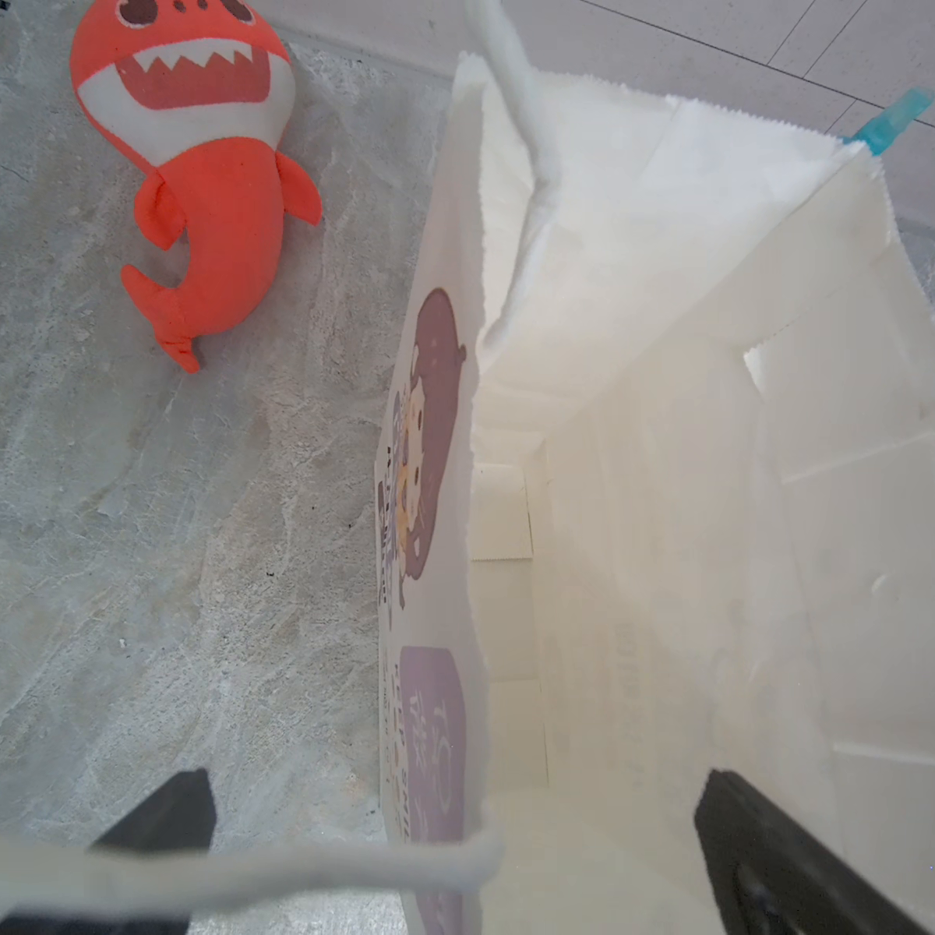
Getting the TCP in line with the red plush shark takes 15.3 centimeters to the left and 15.1 centimeters up.
